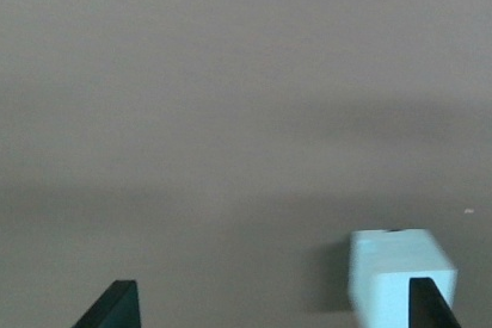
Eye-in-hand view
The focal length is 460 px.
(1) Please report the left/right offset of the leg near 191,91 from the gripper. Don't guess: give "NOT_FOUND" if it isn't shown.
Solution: NOT_FOUND
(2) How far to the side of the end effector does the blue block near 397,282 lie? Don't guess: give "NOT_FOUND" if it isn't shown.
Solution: Around 7.2 cm right.
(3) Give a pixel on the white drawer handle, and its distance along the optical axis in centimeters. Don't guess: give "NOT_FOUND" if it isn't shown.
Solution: NOT_FOUND
